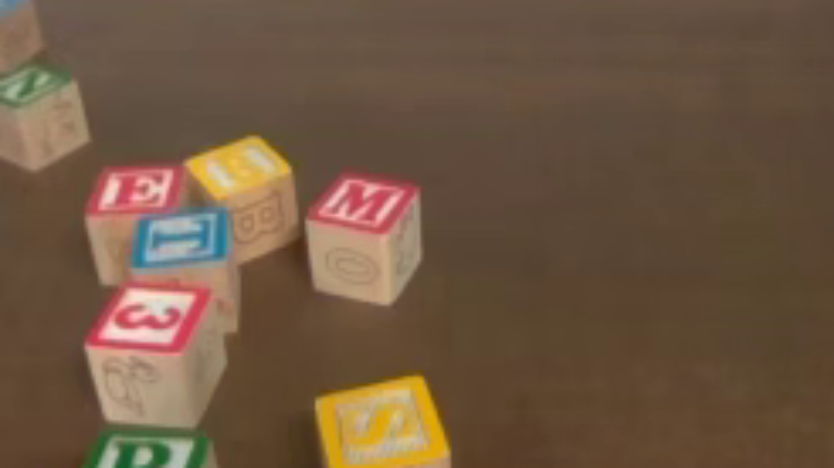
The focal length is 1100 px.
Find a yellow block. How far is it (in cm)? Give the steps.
Location: (381, 425)
Edges: (325, 441), (434, 416)
Size in the image = √((434 − 325)² + (441 − 416)²) = 112 px
Physical size ≈ 2.9 cm
Depth = focal length × physical size / size in the image = 1100 × 2.9 / 112 = 28.5 cm
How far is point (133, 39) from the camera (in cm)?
56.0
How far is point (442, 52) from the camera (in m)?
0.540
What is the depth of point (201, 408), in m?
0.334
